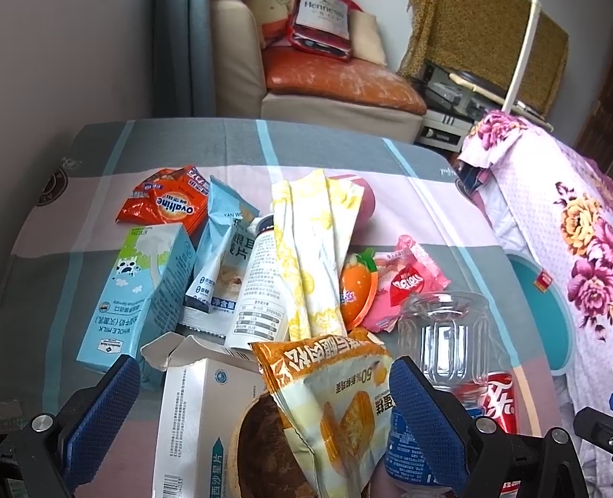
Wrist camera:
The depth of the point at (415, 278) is 10.6 inches.
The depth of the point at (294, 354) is 5.7 inches.
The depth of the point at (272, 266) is 8.3 inches.
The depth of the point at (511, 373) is 9.6 inches.
